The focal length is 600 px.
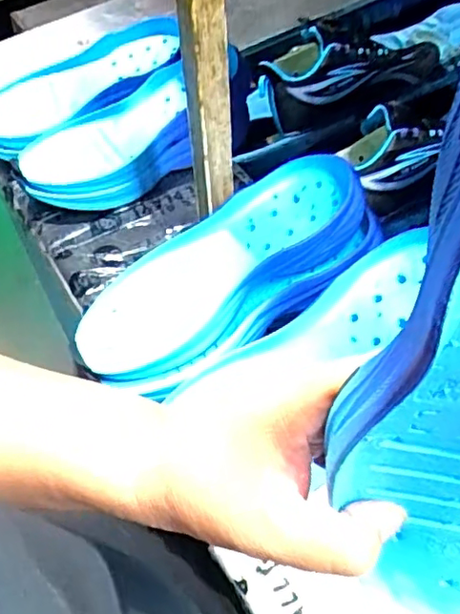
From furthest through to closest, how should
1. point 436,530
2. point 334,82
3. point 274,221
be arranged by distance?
point 334,82, point 274,221, point 436,530

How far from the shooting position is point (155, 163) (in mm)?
646

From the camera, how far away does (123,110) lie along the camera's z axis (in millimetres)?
671

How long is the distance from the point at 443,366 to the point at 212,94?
328 mm

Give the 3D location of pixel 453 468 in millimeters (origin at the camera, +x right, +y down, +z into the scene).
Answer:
(75, 55, 206)

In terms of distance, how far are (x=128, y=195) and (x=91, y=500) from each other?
44.4cm

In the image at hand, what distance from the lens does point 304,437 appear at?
0.716 ft

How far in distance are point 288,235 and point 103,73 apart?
378mm

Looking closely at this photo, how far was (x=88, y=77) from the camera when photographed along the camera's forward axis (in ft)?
2.417

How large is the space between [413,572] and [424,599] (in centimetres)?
1.5

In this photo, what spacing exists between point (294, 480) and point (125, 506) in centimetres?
7.4

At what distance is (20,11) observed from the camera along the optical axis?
1.591m

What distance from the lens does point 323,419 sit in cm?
21.5

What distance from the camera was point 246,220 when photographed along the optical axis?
0.515 m

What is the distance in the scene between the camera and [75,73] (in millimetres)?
731

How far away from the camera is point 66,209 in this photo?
2.104 feet

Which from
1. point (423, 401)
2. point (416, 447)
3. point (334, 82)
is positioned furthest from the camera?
point (334, 82)

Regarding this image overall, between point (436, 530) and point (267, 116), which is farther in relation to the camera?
point (267, 116)

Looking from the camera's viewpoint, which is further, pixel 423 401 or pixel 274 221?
pixel 274 221

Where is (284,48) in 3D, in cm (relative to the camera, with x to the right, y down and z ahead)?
(7.3, -35.3, 84.7)

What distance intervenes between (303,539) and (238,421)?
47mm

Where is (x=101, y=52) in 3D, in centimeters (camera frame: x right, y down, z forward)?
(-15.5, -30.5, 73.0)
